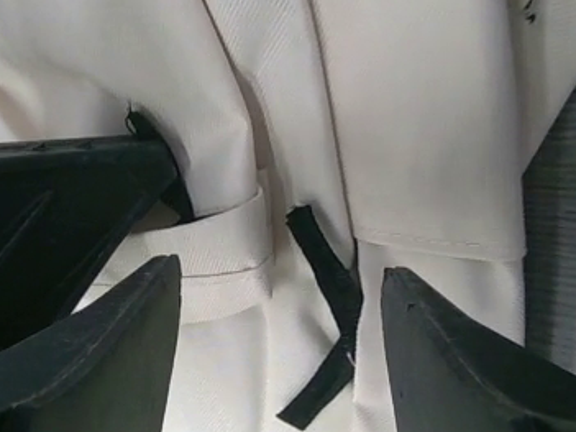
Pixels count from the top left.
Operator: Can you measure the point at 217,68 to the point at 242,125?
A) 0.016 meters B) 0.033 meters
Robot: A
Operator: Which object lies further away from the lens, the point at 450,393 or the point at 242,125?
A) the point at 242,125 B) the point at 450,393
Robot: A
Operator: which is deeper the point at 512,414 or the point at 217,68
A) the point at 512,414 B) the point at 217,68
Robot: B
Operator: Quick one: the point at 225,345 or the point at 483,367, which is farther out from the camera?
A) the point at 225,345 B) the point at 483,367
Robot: A
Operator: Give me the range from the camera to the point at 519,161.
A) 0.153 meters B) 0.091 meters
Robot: A
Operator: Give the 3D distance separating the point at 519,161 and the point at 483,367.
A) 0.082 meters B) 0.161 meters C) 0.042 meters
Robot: A
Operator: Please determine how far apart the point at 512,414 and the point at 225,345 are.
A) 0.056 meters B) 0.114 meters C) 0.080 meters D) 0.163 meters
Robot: D
